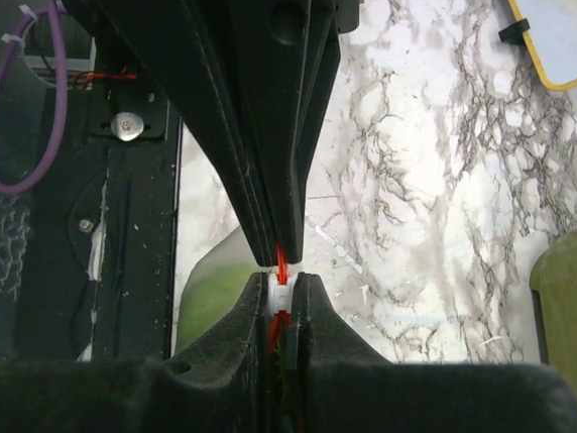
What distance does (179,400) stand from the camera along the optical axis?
37 mm

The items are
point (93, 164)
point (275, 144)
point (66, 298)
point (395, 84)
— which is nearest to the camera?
point (275, 144)

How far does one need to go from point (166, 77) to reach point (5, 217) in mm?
365

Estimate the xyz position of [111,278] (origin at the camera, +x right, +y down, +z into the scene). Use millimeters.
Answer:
(-155, 54, 390)

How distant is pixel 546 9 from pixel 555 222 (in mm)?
232

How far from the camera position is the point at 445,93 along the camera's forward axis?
0.48 m

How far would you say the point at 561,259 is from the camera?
1.242 feet

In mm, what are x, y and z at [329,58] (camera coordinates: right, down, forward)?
(14, -55, 152)

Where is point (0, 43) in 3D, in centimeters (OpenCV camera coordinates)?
(-27.7, -16.6, 43.3)

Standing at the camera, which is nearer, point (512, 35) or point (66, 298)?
point (66, 298)

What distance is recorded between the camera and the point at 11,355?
0.36m

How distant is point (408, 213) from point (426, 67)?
17.3 centimetres

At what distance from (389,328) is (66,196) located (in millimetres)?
321

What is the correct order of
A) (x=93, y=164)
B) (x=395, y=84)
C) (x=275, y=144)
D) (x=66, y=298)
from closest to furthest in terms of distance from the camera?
(x=275, y=144) → (x=66, y=298) → (x=93, y=164) → (x=395, y=84)

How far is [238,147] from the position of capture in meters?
0.12

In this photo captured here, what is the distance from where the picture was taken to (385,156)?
17.74 inches

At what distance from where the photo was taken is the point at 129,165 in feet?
1.37

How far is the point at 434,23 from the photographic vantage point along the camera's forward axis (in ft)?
1.64

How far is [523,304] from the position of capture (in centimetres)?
42.6

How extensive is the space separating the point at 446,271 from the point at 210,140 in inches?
14.41

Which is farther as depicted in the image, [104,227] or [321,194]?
[321,194]

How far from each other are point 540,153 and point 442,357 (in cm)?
25.3
